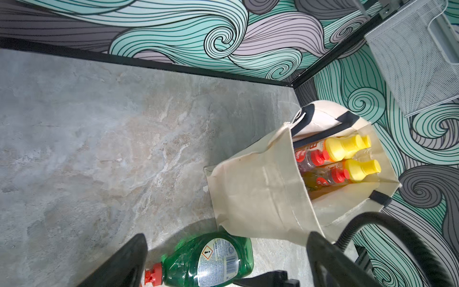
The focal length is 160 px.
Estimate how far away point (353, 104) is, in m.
0.638
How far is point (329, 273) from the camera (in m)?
0.076
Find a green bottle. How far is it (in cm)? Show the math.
Location: (214, 259)
Edges: (165, 258), (253, 258)
Size in pixels = 253 - 165 = 88 px
Actual size ≈ 17.8 cm
Depth = focal length · actual size / size in pixels = 160 · 17.8 / 88 = 32.4 cm
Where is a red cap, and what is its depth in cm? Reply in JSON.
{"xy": [340, 174], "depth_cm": 34.5}
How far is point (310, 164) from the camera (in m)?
0.337
